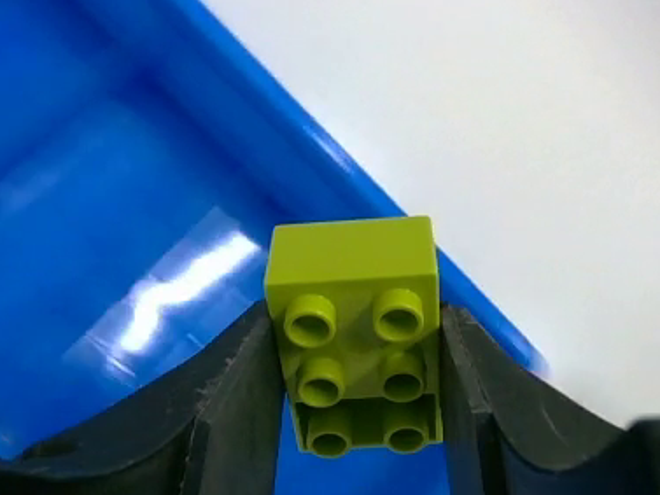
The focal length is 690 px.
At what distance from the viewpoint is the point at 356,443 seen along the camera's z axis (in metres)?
0.150

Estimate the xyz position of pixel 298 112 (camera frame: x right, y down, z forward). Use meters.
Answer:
(-0.014, -0.063, 0.323)

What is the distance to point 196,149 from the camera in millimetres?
386

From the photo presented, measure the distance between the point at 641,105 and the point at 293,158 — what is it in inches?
13.38

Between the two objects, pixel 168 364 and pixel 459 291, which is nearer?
pixel 459 291

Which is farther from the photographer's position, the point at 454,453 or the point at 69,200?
the point at 69,200

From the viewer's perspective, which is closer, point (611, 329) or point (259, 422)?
point (259, 422)

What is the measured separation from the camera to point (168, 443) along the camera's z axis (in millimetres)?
76

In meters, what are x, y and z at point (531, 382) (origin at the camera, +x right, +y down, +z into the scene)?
(0.029, 0.019, 0.095)

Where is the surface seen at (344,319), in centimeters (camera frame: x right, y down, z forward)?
(0.3, 1.4, 13.4)

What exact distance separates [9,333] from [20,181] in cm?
7.5

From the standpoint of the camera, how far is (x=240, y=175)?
1.281 feet

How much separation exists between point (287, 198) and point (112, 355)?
0.120 metres

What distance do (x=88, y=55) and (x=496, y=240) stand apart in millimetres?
272

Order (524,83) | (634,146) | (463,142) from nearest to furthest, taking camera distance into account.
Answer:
(463,142), (524,83), (634,146)

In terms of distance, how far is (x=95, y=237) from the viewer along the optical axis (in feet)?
1.177

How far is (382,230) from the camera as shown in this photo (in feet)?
0.458

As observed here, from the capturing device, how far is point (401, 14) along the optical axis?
462 millimetres

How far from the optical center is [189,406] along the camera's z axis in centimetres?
9.1

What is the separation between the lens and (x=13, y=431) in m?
0.329

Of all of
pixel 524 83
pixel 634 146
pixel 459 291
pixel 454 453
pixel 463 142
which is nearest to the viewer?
pixel 454 453

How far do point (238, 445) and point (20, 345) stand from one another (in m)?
0.268

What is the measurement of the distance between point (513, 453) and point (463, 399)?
0.106 ft
